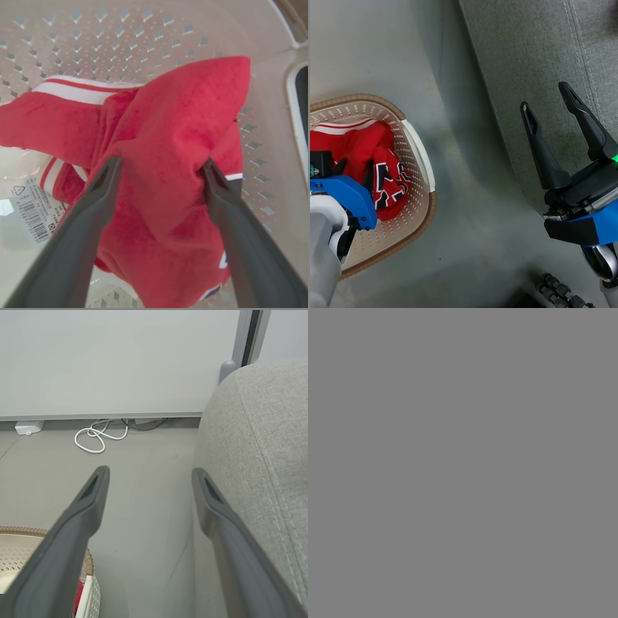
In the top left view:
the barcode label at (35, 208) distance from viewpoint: 19.1 cm
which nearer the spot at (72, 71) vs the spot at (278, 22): the spot at (278, 22)
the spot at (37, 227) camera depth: 19.1 cm
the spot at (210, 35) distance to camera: 11.4 cm
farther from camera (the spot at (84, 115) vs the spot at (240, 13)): the spot at (84, 115)
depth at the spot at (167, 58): 14.8 cm
